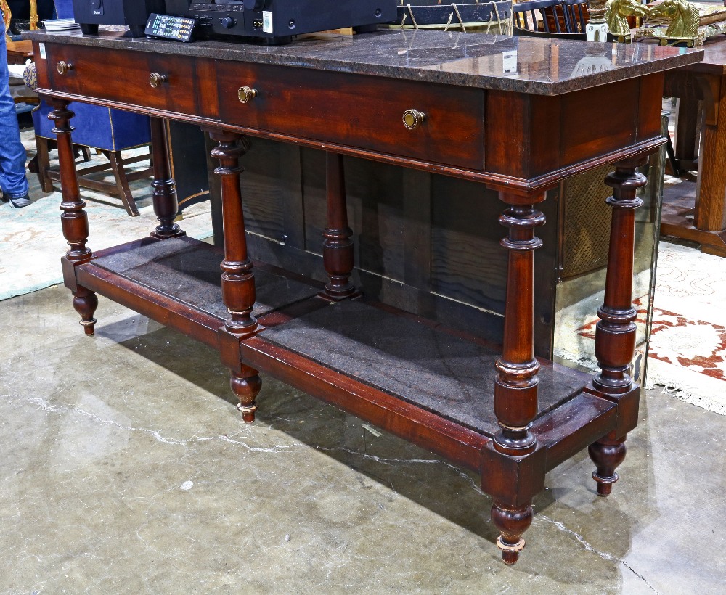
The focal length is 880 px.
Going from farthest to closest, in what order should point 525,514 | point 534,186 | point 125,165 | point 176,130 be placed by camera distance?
point 125,165 > point 176,130 > point 525,514 > point 534,186

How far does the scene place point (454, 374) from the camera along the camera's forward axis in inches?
87.5

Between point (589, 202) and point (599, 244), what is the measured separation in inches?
5.2

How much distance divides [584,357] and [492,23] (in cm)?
99

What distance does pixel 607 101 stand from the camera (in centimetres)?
176

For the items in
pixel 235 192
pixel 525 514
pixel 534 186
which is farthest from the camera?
pixel 235 192

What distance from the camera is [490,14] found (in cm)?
249

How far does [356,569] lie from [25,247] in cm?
294

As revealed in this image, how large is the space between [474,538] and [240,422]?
0.86 metres

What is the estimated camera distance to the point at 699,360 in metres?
2.88

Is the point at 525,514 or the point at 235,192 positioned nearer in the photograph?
the point at 525,514

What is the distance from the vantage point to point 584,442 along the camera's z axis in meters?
2.05

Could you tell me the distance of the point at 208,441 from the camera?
2541 millimetres

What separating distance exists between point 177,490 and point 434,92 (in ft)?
4.08

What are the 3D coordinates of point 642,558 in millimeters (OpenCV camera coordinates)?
(626, 586, 1984)

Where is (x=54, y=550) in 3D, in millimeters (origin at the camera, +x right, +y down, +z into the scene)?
(-731, 599, 2092)

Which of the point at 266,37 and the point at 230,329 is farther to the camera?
the point at 230,329

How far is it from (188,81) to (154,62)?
0.16 meters

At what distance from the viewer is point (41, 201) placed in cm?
516

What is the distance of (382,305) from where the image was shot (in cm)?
269

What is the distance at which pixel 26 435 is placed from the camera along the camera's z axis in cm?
260

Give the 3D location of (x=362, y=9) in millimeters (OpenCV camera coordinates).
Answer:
(-1, -748, 2299)
